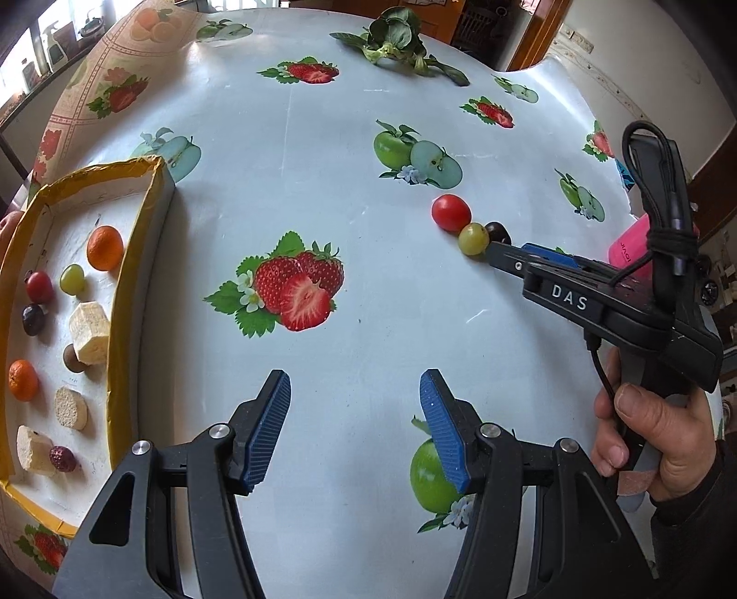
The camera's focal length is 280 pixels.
camera range to pixel (302,384) (mm)	162
distance pixel (190,436) to pixel (268,318) (mm)	93
depth of pixel (190,436) (mm)	139
depth reading for pixel (335,339) (mm)	176
camera range to pixel (268,318) (mm)	175
measured distance pixel (335,339) to pixel (302,384) (mm)	35
depth reading for pixel (344,329) (mm)	179
